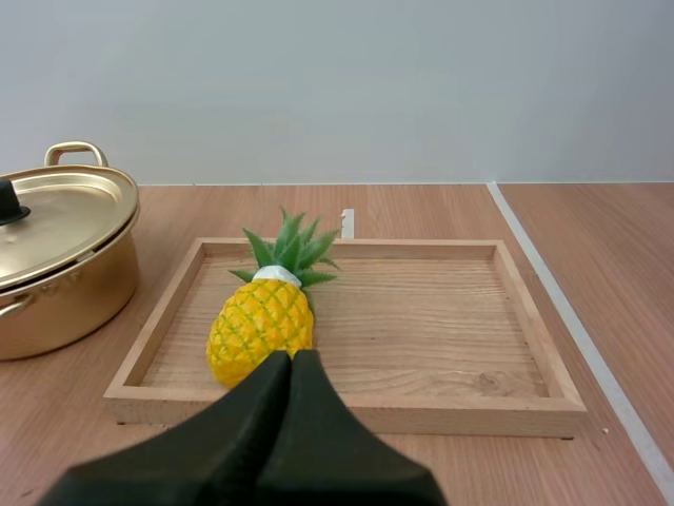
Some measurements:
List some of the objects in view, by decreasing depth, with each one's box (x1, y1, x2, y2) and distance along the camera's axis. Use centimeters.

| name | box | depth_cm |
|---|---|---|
| wooden tray | [105, 238, 586, 437] | 27.4 |
| gold metal pot | [0, 141, 139, 359] | 24.8 |
| yellow toy pineapple | [206, 210, 339, 388] | 21.6 |

